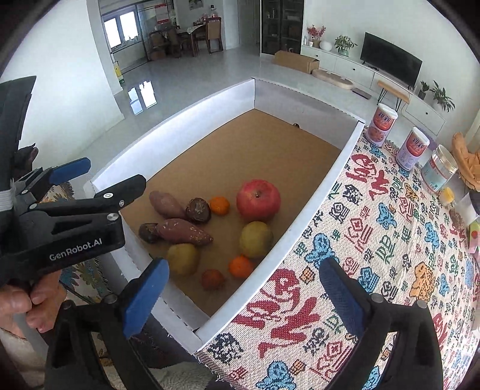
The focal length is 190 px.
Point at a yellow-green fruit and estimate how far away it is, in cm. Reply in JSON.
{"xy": [255, 238], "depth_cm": 24.2}
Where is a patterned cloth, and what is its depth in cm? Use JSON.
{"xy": [375, 225], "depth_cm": 29.5}
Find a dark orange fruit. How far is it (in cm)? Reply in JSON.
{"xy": [212, 278], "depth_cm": 23.8}
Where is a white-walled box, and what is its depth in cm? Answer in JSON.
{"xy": [210, 101], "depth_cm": 35.7}
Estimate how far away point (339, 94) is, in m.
1.726
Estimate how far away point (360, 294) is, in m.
0.067
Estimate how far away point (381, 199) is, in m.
0.324
